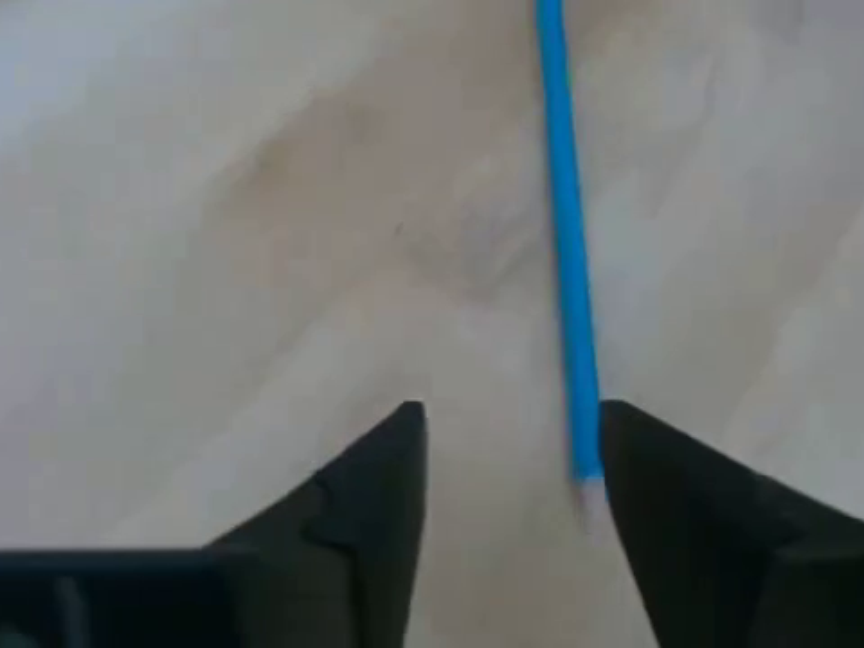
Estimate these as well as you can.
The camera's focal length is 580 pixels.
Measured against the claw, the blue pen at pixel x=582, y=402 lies right.
